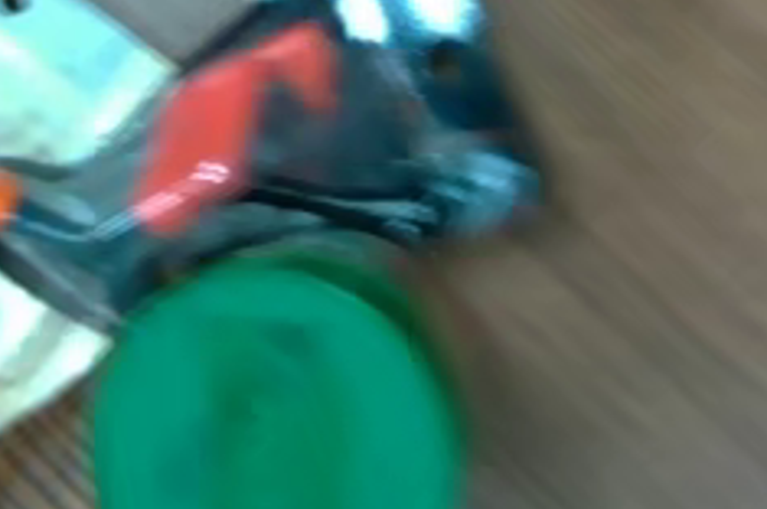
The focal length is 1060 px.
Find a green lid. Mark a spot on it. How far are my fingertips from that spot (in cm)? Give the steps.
Where the fingertips would meet: at (290, 500), depth ≈ 9.5 cm
Green lid: at (279, 429), depth ≈ 18.3 cm
Forward = object depth − fingertip depth = 18.3 − 9.5 = 8.8 cm
Right of the fingertips ≈ -0.2 cm
Down from the fingertips ≈ 2.0 cm
Total distance = √(forward² + right² + down²) = √(8.8² + (-0.2)² + 2.0²) = 9.0 cm
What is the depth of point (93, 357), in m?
0.263
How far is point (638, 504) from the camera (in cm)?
24.9
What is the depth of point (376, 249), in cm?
26.1
